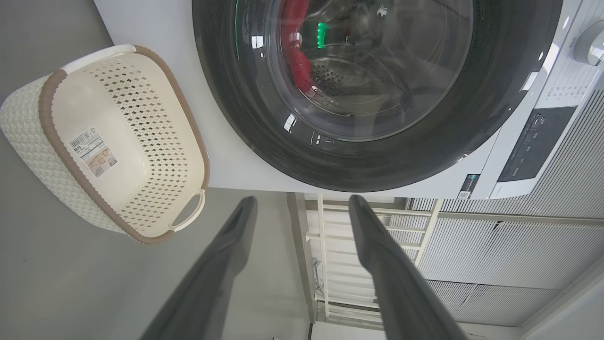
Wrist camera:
From where the picture was taken, the spot at pixel (311, 231) is about 2.1 m away.
From where the picture was taken, the door at pixel (236, 118) is about 0.4 m away.
From where the picture was taken, the spot at pixel (549, 320) is about 1.9 m away.
From where the picture was taken, the spot at pixel (411, 242) is about 1.8 m away.
From where the picture was taken, the spot at pixel (83, 281) is about 0.4 m away.
From where the picture was taken, the spot at pixel (549, 265) is about 1.6 m away.
The spot at pixel (324, 314) sits 2.9 m from the camera.
